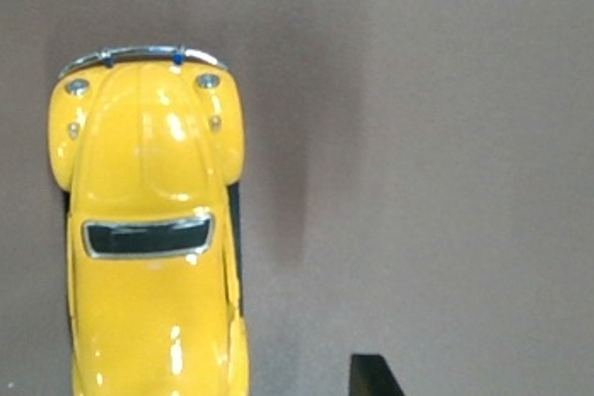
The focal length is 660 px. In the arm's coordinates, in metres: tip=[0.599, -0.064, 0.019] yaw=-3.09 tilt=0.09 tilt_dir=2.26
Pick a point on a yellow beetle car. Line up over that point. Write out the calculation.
Yellow beetle car: at (145, 120)
Spot straight below the gripper: (162, 367)
Offset right in the image ≈ -0.003 m
Offset up in the image ≈ 0.063 m
Image right, in the arm's axes = (cos(yaw), sin(yaw)) = (cos(-3.09), sin(-3.09)) = (-0.999, -0.052)
Image up, in the arm's axes = (-sin(yaw), cos(yaw)) = (0.052, -0.999)
Move = offset right × image right + offset up × image up = -0.003 × (-0.999, -0.052) + 0.063 × (0.052, -0.999) = (0.006, -0.063) m
New position = tip + move = (0.599, -0.064) + (0.006, -0.063) = (0.605, -0.127) m
Distance to move = √(0.006² + (-0.063)²) = 0.063 m
Lined up already (within 0.02 m)? 0.063 ≥ 0.02, so no
